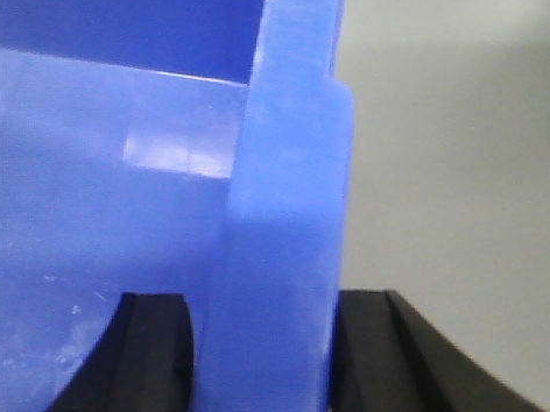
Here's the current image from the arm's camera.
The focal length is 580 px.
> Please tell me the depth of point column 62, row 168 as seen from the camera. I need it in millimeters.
285 mm.
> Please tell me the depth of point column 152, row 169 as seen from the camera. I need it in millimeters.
287 mm.
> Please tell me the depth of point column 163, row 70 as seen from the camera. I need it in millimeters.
299 mm.
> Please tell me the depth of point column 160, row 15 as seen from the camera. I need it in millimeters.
259 mm.
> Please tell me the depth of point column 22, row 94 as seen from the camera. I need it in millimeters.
298 mm.
